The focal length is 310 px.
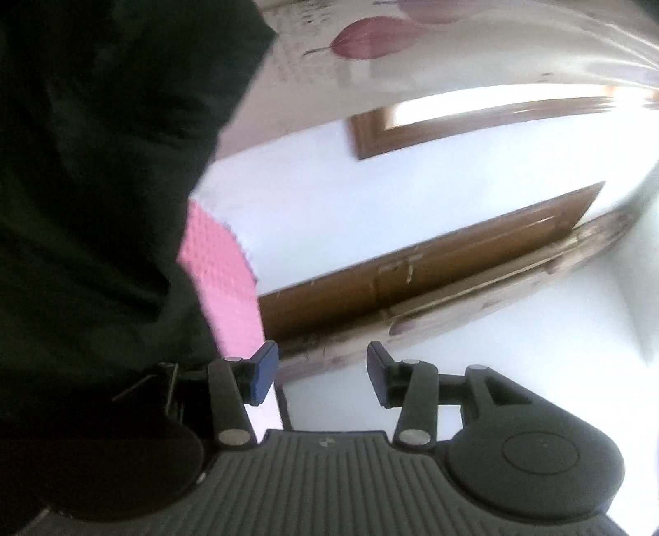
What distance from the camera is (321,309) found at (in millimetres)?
1319

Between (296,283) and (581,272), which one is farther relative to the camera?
(581,272)

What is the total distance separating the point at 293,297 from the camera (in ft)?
3.745

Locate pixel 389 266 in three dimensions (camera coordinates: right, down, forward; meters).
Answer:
(0.242, -0.026, 1.147)

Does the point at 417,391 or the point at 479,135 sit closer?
the point at 417,391

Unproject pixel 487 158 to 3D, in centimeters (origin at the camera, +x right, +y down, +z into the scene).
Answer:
(44.1, -31.2, 71.1)

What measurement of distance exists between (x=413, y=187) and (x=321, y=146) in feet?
1.011

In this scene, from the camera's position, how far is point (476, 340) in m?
1.657

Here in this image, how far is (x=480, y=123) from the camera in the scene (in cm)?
57.4

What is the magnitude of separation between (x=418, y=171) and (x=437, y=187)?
0.369 ft

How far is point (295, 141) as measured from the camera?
1.765 feet

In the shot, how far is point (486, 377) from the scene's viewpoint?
82mm

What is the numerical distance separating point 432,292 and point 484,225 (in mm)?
495

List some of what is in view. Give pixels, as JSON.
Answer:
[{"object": "dark garment", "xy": [99, 198]}]

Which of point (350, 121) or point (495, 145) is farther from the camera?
point (495, 145)

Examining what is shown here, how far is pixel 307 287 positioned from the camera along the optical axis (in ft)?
3.640

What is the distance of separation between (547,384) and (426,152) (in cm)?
164.9

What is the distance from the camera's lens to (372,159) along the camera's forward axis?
25.07 inches
